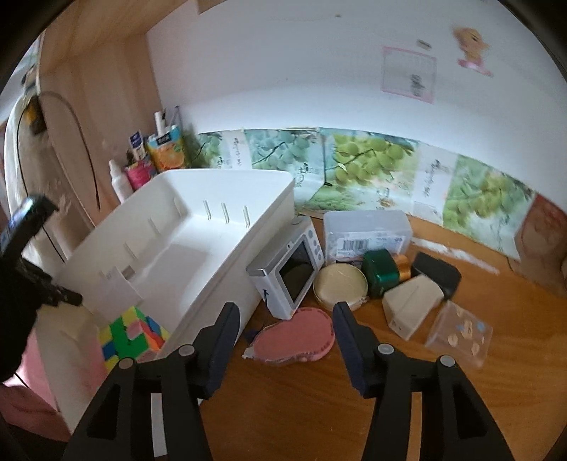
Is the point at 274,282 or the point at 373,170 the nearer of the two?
the point at 274,282

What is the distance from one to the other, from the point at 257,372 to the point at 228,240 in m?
0.179

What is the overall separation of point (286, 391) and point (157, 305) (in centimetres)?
17.9

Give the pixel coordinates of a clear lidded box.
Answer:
[368, 232]

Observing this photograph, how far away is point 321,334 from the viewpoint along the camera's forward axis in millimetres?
170

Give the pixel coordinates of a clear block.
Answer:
(459, 333)

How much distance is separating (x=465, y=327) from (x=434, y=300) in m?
0.042

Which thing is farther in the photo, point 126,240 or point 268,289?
point 126,240

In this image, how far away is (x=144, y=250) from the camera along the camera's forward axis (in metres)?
0.298

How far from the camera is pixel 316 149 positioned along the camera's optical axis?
13.05 inches

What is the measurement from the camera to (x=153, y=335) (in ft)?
0.512

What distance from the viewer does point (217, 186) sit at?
280 millimetres

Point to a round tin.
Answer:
(340, 283)

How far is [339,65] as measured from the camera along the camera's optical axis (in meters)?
0.217

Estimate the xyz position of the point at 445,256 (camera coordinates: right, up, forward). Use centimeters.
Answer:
(20.3, -0.8, 22.6)

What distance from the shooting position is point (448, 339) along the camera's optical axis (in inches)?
5.26

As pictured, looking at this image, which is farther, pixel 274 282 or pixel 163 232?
pixel 163 232

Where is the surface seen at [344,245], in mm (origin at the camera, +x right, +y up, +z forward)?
(56, 4, 208)

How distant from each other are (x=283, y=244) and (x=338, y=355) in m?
0.106

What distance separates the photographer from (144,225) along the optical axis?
29.3 cm
